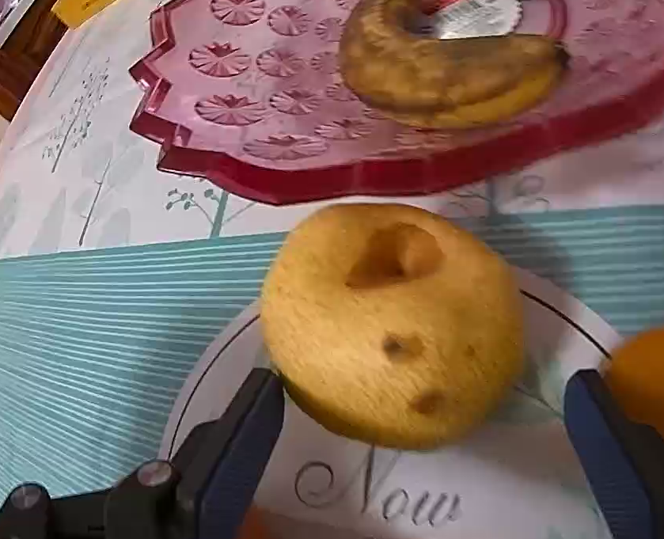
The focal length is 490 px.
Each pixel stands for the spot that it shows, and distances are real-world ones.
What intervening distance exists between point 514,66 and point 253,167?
0.259ft

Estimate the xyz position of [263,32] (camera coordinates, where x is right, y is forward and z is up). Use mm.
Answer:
(-39, 222, 118)

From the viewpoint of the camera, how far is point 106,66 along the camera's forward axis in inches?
15.64

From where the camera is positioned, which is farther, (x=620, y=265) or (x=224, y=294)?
(x=224, y=294)

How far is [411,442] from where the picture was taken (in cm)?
10.6

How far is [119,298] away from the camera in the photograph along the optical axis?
245 mm

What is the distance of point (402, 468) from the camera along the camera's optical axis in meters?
0.145

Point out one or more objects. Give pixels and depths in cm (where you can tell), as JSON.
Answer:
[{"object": "tray", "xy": [264, 146]}, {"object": "pear", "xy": [395, 324], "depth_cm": 10.2}]

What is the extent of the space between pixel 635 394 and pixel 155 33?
239 millimetres

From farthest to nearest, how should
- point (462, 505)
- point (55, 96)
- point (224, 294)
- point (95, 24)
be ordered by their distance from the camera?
point (95, 24) > point (55, 96) > point (224, 294) > point (462, 505)

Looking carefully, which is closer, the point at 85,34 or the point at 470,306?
the point at 470,306

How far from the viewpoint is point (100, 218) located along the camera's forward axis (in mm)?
286

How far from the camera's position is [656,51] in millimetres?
111

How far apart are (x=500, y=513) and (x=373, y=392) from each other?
6.6 centimetres

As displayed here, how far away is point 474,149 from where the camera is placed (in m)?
0.094

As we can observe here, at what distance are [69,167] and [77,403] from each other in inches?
7.84

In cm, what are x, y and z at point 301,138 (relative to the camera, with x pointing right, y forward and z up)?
(-1.2, 16.9, 4.7)

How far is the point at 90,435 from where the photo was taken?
222 mm
